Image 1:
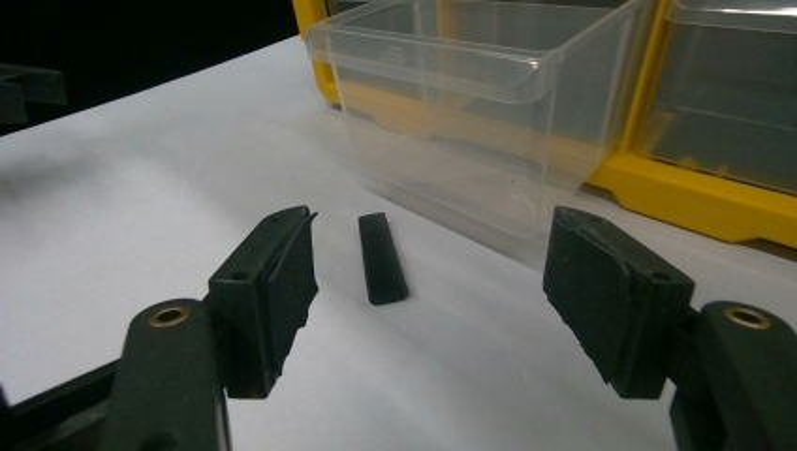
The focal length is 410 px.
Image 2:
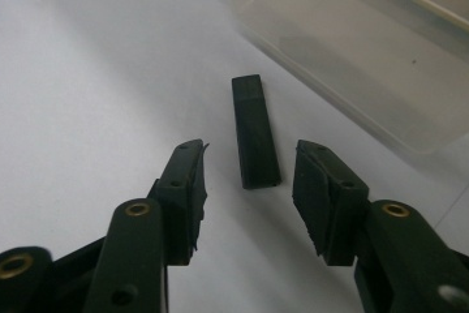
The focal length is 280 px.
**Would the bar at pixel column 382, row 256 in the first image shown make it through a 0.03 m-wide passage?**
Yes

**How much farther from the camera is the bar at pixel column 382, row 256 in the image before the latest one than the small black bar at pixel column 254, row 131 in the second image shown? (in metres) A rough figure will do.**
0.06 m

